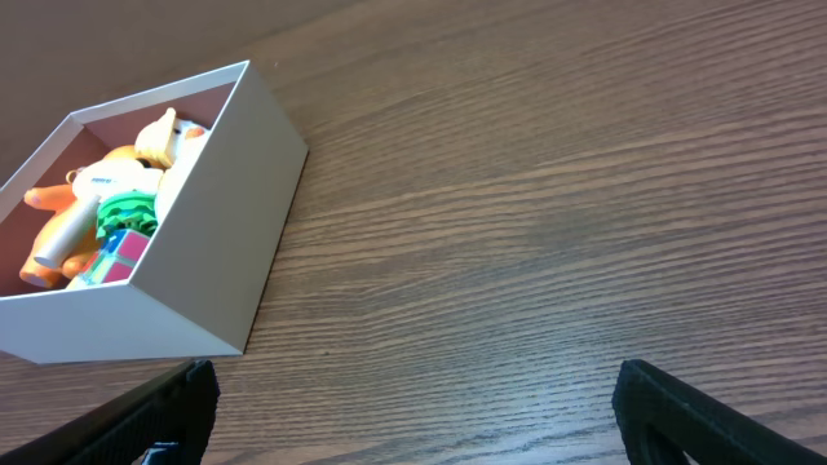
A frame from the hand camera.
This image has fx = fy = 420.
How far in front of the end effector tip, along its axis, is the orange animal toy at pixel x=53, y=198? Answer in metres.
~0.217 metres
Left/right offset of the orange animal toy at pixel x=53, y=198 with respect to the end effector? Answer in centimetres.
26.7 centimetres left
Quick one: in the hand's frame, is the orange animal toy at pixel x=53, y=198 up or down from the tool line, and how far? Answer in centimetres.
3.5 centimetres down
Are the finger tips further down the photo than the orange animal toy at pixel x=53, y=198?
yes
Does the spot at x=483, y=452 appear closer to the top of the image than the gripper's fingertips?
no
